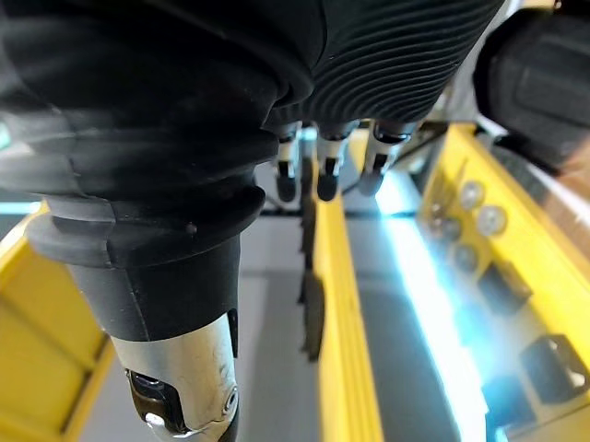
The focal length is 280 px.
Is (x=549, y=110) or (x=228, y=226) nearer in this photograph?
(x=228, y=226)

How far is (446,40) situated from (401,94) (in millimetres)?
21

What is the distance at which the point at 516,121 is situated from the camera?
253 mm

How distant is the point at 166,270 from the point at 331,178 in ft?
0.47

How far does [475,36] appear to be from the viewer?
0.07 meters

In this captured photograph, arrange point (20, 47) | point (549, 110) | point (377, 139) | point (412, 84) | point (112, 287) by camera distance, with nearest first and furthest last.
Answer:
point (20, 47) → point (112, 287) → point (412, 84) → point (377, 139) → point (549, 110)

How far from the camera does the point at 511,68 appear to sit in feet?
0.80

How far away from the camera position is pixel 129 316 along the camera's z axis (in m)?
0.07

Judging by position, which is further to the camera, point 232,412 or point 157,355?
point 232,412

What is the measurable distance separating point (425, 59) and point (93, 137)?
8.7 centimetres

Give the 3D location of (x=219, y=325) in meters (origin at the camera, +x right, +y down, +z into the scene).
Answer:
(-0.020, 0.028, 0.082)

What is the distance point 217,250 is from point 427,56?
3.15 inches

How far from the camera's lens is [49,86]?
4.3 centimetres

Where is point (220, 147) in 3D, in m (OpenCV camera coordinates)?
(-0.014, -0.017, 0.056)

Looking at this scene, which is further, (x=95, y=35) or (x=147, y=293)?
(x=147, y=293)

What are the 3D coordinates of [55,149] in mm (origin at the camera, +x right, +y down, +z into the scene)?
(-41, -15, 49)

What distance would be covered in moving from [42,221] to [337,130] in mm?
119

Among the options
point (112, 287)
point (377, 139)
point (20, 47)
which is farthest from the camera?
point (377, 139)

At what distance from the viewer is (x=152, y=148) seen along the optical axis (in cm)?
5.0

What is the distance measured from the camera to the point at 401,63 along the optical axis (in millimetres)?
81

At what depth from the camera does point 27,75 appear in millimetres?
41

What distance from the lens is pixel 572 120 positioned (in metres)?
0.21
